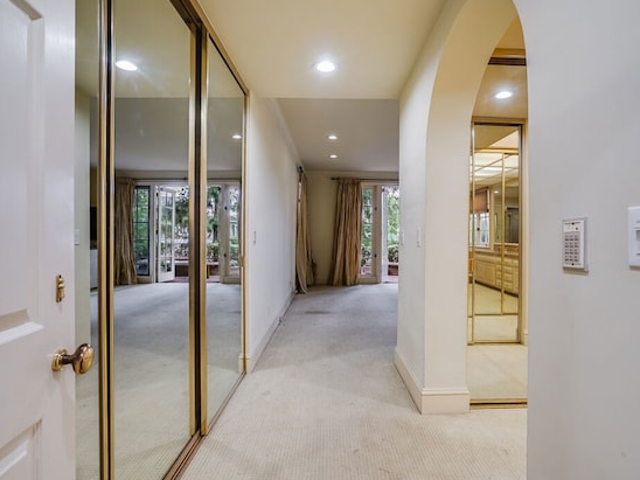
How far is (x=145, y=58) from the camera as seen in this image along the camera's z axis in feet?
5.34

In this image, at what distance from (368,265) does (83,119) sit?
254 inches

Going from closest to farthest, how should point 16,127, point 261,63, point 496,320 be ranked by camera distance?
point 16,127 → point 261,63 → point 496,320

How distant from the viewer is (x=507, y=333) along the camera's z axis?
3.50 m

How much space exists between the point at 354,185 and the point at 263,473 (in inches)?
235

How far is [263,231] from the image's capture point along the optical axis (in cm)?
304

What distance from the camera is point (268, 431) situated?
187 centimetres

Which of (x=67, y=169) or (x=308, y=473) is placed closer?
(x=67, y=169)

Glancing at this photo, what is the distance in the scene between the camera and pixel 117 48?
1309mm

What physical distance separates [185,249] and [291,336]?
2.01m

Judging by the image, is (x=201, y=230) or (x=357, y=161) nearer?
(x=201, y=230)

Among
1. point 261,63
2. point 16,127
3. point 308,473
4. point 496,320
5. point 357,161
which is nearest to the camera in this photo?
point 16,127

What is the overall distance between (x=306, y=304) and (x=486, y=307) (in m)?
2.75

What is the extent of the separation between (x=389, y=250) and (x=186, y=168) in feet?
20.9

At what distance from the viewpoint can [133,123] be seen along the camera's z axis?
1.46 meters

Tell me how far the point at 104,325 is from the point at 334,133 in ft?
12.8

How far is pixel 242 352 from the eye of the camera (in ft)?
8.63

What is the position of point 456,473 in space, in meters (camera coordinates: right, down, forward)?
(0.67, 1.14, 1.49)

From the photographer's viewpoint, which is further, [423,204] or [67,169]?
[423,204]

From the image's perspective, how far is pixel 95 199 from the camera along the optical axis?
108 centimetres

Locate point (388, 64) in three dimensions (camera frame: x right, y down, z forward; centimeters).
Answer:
(50, -125, 220)

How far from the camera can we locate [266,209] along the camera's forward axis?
321 centimetres

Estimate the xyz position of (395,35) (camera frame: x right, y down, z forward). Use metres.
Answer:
(0.47, -1.25, 1.87)
